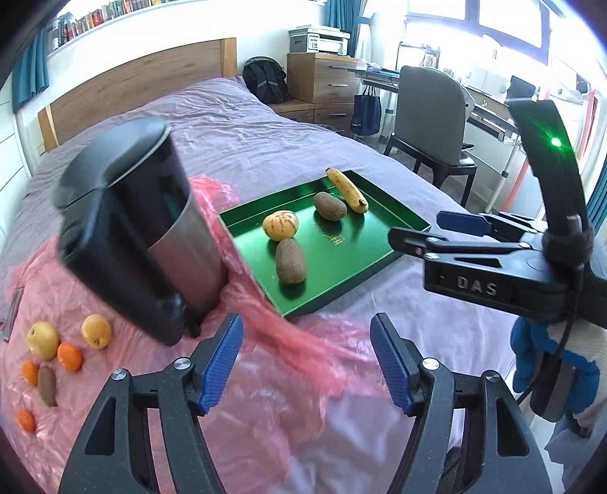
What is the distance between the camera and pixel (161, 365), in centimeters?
about 21.3 centimeters

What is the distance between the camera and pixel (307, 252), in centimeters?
about 34.5 centimeters

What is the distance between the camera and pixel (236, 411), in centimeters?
about 18.8 centimeters

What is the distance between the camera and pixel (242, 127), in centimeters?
about 72.6 centimeters

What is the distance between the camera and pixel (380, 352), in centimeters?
about 9.7 centimeters

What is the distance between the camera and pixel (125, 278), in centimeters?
about 11.2 centimeters

